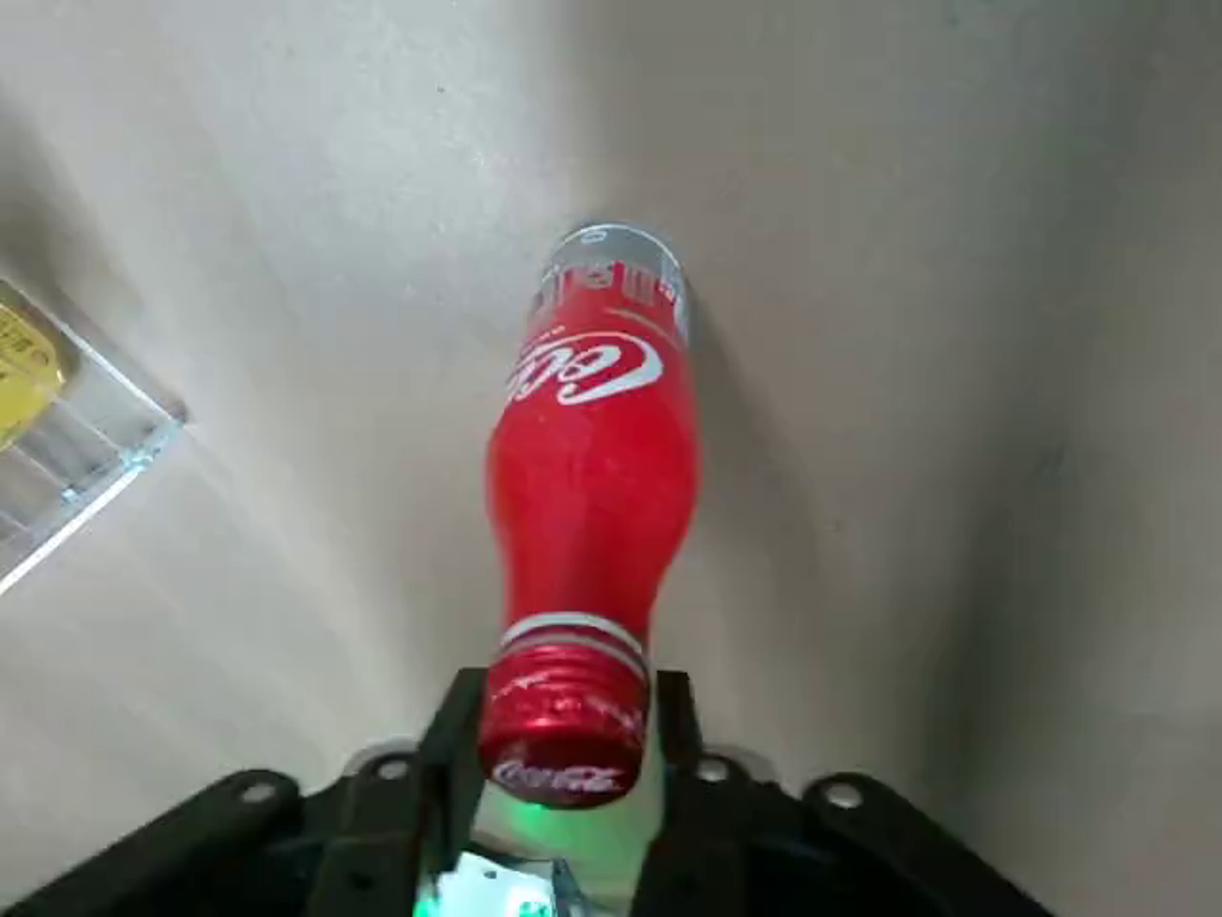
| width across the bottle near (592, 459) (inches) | 1.8 |
